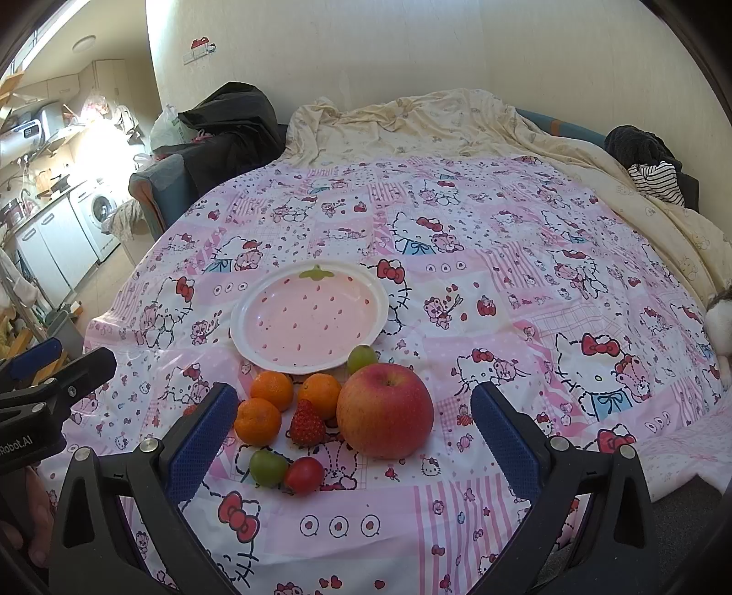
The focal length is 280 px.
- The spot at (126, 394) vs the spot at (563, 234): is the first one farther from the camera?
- no
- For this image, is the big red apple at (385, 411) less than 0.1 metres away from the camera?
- no
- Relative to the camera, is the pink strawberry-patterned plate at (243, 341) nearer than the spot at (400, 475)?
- no
